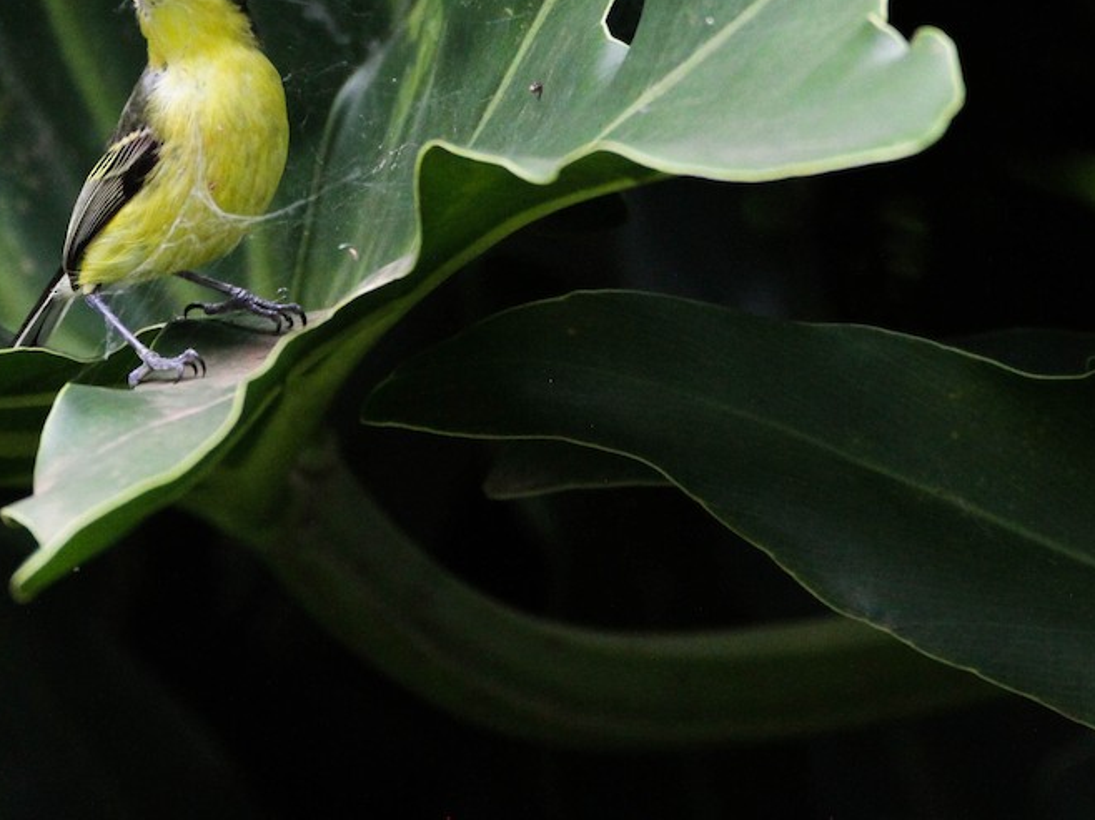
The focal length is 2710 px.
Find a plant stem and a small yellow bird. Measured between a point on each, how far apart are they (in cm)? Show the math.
Plant stem: pixel (574, 659), depth ≈ 50.2 cm
Small yellow bird: pixel (178, 160), depth ≈ 48.9 cm
Gap in the image plane ≈ 11.8 cm
Depth gap = 50.2 − 48.9 = 1.3 cm
Distance = √(gap in the image plane² + depth gap²) = √(11.8² + 1.3²) = 11.9 cm
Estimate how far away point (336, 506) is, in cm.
48.7
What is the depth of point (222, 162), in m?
0.486
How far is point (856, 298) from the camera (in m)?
0.594
